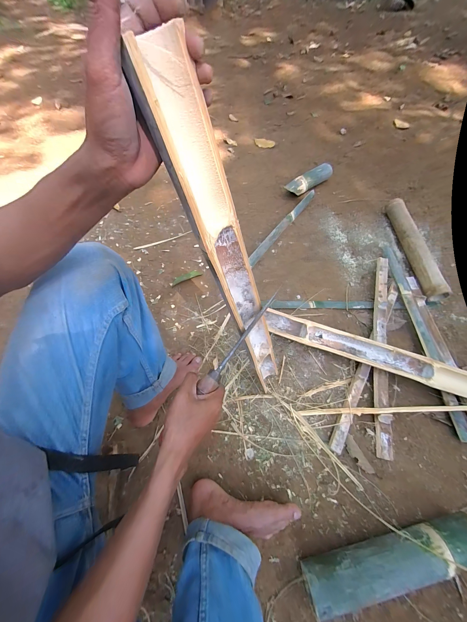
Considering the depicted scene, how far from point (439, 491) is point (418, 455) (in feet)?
0.258

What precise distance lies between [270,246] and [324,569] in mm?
923

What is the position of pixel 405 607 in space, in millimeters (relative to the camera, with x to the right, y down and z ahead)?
(355, 613, 481)

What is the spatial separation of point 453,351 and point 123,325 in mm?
974

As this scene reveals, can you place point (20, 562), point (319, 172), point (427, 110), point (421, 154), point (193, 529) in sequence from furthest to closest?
point (427, 110), point (421, 154), point (319, 172), point (193, 529), point (20, 562)

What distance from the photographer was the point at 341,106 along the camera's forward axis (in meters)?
1.597

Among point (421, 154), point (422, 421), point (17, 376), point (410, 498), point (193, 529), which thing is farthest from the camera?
point (421, 154)

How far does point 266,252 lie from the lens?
3.123 ft

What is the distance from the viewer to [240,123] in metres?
1.538

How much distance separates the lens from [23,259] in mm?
264

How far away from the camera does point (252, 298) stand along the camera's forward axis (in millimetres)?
439

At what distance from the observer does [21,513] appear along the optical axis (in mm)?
251

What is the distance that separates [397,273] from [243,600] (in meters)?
0.978

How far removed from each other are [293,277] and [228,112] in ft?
4.758

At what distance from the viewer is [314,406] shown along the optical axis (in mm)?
644

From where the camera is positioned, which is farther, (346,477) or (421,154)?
(421,154)

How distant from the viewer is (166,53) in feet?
0.655

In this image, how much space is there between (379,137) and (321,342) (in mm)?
1488

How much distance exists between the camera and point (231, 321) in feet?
2.600

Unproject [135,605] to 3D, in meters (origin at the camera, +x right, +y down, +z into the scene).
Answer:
(-0.097, 0.294, 0.232)

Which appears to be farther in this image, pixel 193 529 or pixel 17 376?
pixel 193 529

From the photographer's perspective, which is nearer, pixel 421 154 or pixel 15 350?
pixel 15 350

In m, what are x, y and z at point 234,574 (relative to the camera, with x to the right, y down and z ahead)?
(0.002, 0.419, 0.369)
